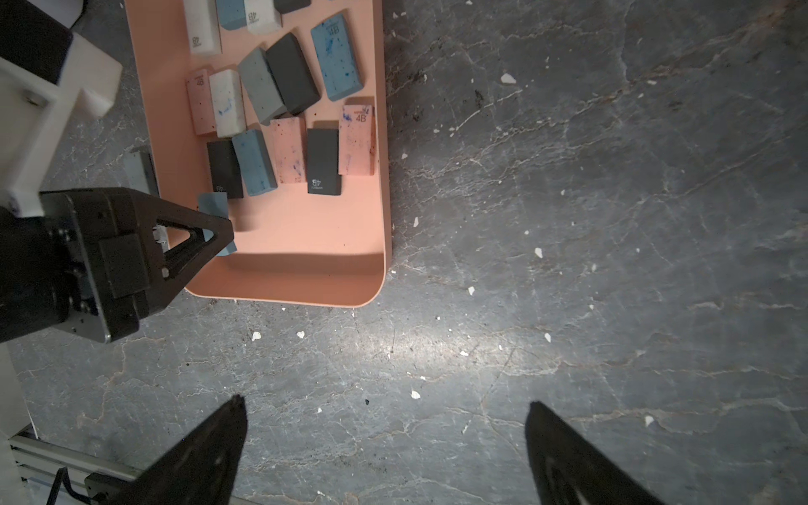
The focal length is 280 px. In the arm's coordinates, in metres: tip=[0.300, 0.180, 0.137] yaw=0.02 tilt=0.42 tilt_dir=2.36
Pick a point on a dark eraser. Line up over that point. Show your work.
Dark eraser: pixel (284, 55)
Going straight down, the gripper lands at: (442, 295)
Error right in the image ≈ -0.116 m
Error up in the image ≈ 0.163 m
Image right, in the arm's axes = (cos(yaw), sin(yaw)) = (cos(0.02), sin(0.02)) = (1.000, 0.020)
Image up, in the arm's axes = (-sin(yaw), cos(yaw)) = (-0.020, 1.000)
Move = error right * image right + error up * image up = -0.116 * (1.000, 0.020) + 0.163 * (-0.020, 1.000) = (-0.119, 0.161) m
New position = tip + move = (0.300, 0.180) + (-0.119, 0.161) = (0.181, 0.341) m
Distance to move = sqrt((-0.119)^2 + 0.161^2) = 0.200 m
Lined up to begin with (within 0.02 m)? 0.200 >= 0.02, so no
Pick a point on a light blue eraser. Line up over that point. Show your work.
Light blue eraser: pixel (211, 202)
Going straight down, the gripper lands at: (442, 295)
Error right in the image ≈ -0.189 m
Error up in the image ≈ 0.065 m
Image right, in the arm's axes = (cos(yaw), sin(yaw)) = (cos(0.02), sin(0.02)) = (1.000, 0.020)
Image up, in the arm's axes = (-sin(yaw), cos(yaw)) = (-0.020, 1.000)
Move = error right * image right + error up * image up = -0.189 * (1.000, 0.020) + 0.065 * (-0.020, 1.000) = (-0.190, 0.061) m
New position = tip + move = (0.300, 0.180) + (-0.190, 0.061) = (0.110, 0.241) m
Distance to move = sqrt((-0.190)^2 + 0.061^2) = 0.200 m
Lined up to begin with (within 0.02 m)? 0.200 >= 0.02, so no
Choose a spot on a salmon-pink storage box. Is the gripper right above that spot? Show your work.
Salmon-pink storage box: pixel (312, 243)
Going straight down, the gripper lands at: (442, 295)
Error right in the image ≈ -0.109 m
Error up in the image ≈ 0.034 m
Image right, in the arm's axes = (cos(yaw), sin(yaw)) = (cos(0.02), sin(0.02)) = (1.000, 0.020)
Image up, in the arm's axes = (-sin(yaw), cos(yaw)) = (-0.020, 1.000)
Move = error right * image right + error up * image up = -0.109 * (1.000, 0.020) + 0.034 * (-0.020, 1.000) = (-0.110, 0.032) m
New position = tip + move = (0.300, 0.180) + (-0.110, 0.032) = (0.190, 0.212) m
Distance to move = sqrt((-0.110)^2 + 0.032^2) = 0.115 m
Lined up (within 0.02 m)? 0.115 >= 0.02, so no
